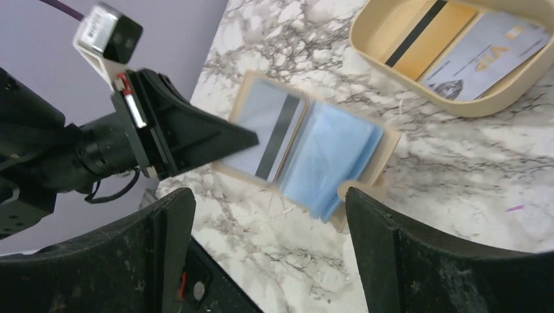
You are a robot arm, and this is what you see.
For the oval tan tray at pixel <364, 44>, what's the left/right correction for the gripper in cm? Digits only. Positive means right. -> 11.4
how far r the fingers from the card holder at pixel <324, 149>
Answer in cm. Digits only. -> 11.4
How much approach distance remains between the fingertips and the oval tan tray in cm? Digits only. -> 25.8
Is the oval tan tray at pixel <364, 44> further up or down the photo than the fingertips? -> up
